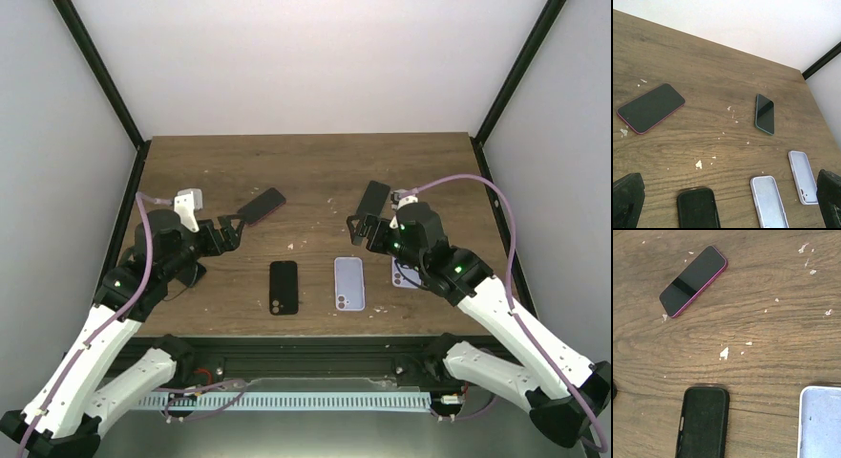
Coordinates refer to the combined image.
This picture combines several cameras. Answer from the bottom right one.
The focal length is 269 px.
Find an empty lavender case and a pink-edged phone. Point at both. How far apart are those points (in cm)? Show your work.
Empty lavender case: at (828, 429), depth ≈ 29.1 cm
Pink-edged phone: at (693, 281), depth ≈ 49.6 cm
Gap in the image plane ≈ 25.0 cm
Depth gap = 49.6 − 29.1 = 20.5 cm
Distance = √(gap in the image plane² + depth gap²) = √(25.0² + 20.5²) = 32.3 cm
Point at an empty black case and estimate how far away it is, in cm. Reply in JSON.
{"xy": [702, 429], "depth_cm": 37.6}
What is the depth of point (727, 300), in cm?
44.5
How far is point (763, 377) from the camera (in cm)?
36.1
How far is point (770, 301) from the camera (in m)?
0.40
